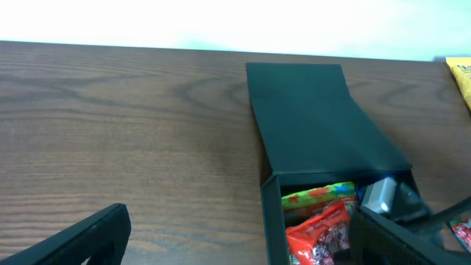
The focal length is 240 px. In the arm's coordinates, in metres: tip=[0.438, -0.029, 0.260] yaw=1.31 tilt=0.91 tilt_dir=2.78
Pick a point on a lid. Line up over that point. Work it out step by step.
Lid: pixel (322, 137)
Spot straight below the gripper: (210, 238)
Offset right in the image: about 0.161 m
Offset up in the image: about 0.142 m
Image right, in the arm's axes = (cos(yaw), sin(yaw)) = (cos(1.31), sin(1.31)) = (0.258, 0.966)
Image up, in the arm's axes = (-sin(yaw), cos(yaw)) = (-0.966, 0.258)
Move = offset right * image right + offset up * image up = 0.161 * (0.258, 0.966) + 0.142 * (-0.966, 0.258) = (-0.096, 0.192) m
Goal = tip + move = (0.438, -0.029) + (-0.096, 0.192) = (0.342, 0.163) m
Length of the move = sqrt((-0.096)^2 + 0.192^2) = 0.215 m
Lined up before the move (within 0.02 m)? 0.215 >= 0.02, so no
